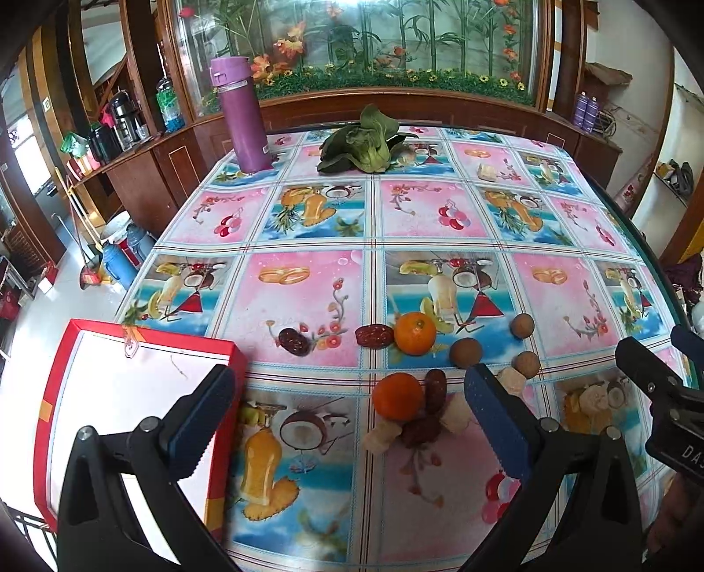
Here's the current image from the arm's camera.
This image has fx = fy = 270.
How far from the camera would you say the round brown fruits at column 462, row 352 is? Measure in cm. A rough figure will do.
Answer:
18 centimetres
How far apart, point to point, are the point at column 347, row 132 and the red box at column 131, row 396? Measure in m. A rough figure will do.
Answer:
0.39 metres
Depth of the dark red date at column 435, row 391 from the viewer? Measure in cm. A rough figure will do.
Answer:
17 centimetres
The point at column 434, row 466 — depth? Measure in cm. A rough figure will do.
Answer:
15 centimetres
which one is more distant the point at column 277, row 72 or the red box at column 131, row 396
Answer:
The point at column 277, row 72
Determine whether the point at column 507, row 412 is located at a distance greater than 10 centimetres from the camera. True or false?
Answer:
False
